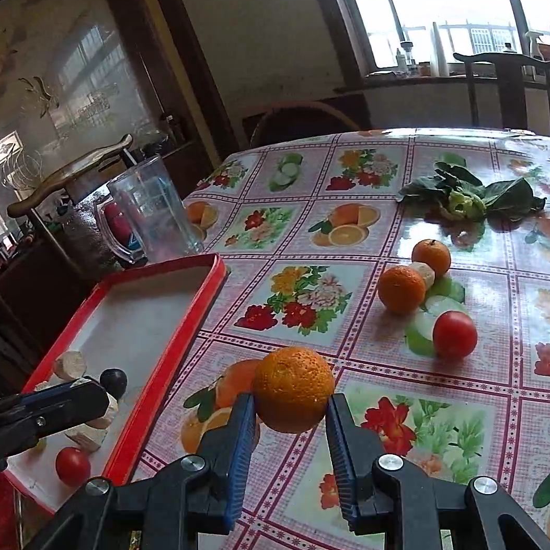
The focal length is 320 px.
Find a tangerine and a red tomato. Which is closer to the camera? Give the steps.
Tangerine: at (400, 286), depth ≈ 22.1 cm
Red tomato: at (455, 333), depth ≈ 18.2 cm
Comparison: 18.2 < 22.1
Closer to the camera: red tomato
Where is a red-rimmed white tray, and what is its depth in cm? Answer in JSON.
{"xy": [138, 323], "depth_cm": 34.1}
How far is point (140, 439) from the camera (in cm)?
20.8
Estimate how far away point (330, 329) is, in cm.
25.1
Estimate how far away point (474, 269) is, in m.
0.247
